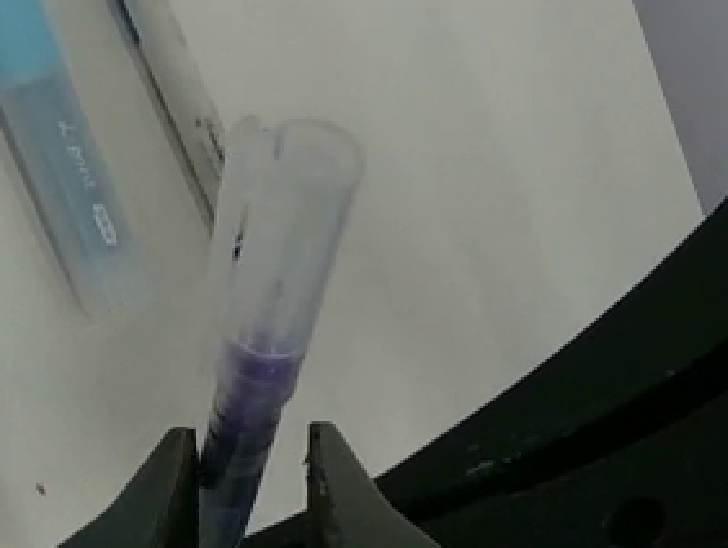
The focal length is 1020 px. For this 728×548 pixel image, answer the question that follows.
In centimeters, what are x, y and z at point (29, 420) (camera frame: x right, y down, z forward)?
(-9.4, 4.1, 27.5)

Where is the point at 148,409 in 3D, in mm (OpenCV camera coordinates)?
(-67, 42, 309)

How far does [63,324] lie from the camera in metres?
0.290

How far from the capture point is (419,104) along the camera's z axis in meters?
0.468

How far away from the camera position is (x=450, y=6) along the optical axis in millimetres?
507

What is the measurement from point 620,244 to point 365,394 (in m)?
0.270

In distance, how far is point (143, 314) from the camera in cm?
31.5

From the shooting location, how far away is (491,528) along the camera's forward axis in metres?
0.166

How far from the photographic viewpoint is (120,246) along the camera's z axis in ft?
0.969

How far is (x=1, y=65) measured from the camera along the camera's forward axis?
27.9 cm

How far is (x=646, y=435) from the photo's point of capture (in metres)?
0.165

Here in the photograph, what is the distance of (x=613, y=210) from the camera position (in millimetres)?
611

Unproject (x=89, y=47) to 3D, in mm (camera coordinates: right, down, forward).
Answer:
(-88, -72, 320)

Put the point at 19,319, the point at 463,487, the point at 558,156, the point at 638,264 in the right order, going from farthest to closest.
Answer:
1. the point at 638,264
2. the point at 558,156
3. the point at 19,319
4. the point at 463,487

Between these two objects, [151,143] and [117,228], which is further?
[151,143]

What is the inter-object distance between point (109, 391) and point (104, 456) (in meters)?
0.020

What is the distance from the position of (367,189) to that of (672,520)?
0.931ft

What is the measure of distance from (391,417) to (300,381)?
55 millimetres

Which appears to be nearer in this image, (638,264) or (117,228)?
(117,228)

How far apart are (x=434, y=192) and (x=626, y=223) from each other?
7.87 inches

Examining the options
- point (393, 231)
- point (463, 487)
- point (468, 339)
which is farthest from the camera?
point (468, 339)

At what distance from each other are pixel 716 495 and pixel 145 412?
19.8 centimetres

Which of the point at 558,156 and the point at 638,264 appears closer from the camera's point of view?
the point at 558,156
